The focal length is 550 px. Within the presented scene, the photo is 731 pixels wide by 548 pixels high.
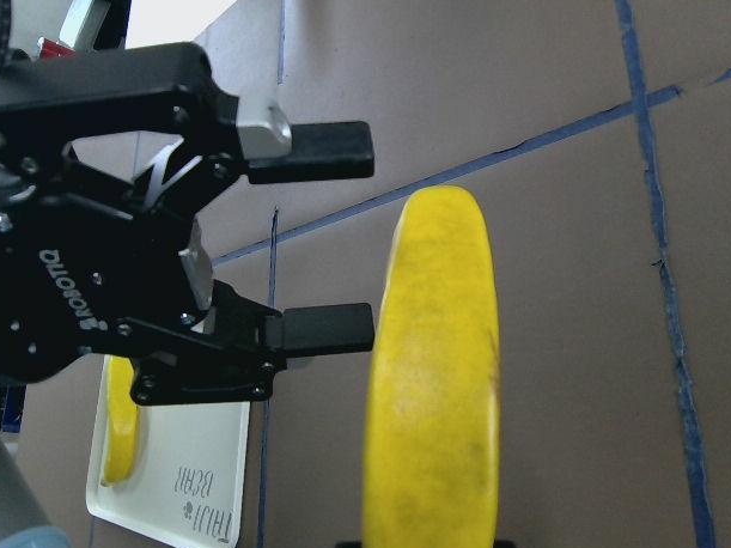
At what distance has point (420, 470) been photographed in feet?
0.412

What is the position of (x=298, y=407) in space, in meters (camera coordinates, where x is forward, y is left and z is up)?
(0.548, 0.066, -0.132)

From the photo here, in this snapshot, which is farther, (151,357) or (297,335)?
(297,335)

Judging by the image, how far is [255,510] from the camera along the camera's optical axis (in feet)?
1.838

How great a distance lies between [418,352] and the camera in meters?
0.135

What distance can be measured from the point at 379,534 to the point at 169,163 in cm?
13.3

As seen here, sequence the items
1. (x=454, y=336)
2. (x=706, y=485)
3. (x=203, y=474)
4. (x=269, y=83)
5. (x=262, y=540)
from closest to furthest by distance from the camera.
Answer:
(x=454, y=336)
(x=706, y=485)
(x=262, y=540)
(x=203, y=474)
(x=269, y=83)

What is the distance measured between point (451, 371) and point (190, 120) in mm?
106

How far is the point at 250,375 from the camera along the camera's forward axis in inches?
9.86

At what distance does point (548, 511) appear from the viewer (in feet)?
1.180

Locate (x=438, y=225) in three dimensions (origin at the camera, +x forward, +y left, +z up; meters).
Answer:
(0.156, -0.021, 0.014)

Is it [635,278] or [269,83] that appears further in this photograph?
[269,83]

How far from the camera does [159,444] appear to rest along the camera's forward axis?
2.342 ft

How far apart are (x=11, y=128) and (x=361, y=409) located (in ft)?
1.247

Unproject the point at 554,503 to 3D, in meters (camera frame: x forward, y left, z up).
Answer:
(0.358, -0.123, -0.150)

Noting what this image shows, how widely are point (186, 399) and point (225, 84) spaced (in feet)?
2.105

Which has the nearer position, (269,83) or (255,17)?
(269,83)

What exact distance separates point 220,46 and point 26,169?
0.733 meters

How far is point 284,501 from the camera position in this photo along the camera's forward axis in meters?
0.536

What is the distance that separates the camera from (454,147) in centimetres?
47.7

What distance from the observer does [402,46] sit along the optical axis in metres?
0.547

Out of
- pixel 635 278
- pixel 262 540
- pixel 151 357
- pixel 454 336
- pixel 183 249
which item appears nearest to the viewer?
pixel 454 336

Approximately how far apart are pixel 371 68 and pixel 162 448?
526 mm
